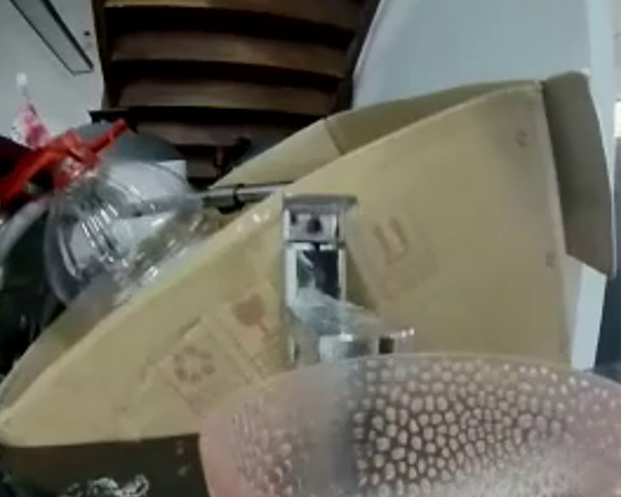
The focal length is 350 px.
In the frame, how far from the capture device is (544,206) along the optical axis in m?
0.283

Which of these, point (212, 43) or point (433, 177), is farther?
point (212, 43)

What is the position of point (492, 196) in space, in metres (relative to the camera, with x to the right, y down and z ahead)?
(0.148, -0.049, 0.275)

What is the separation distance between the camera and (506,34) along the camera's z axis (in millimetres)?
873

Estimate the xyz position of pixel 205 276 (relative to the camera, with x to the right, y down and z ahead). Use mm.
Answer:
(-76, 19, 267)

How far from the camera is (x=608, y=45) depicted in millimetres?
593

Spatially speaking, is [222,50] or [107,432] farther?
[222,50]

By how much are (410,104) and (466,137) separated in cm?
27.0

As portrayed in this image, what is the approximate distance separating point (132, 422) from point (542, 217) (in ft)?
1.305

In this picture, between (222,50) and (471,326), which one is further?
(222,50)

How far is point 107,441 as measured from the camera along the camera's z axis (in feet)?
0.867

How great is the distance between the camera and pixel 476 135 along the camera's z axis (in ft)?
0.858

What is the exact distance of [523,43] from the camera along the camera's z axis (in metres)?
0.803

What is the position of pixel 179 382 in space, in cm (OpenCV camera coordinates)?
(-10.6, 9.9, 27.0)

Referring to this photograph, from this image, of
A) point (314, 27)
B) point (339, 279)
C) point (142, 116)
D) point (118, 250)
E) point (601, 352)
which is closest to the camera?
point (339, 279)

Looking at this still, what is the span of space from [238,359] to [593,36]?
916 millimetres

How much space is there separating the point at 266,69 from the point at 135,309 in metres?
1.896

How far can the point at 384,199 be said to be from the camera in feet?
0.884

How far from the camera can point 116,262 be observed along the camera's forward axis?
44.5cm

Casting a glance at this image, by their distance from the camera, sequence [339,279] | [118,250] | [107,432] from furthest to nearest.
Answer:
[118,250], [107,432], [339,279]

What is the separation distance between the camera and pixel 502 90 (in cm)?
25.7

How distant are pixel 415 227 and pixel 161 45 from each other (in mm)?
1963
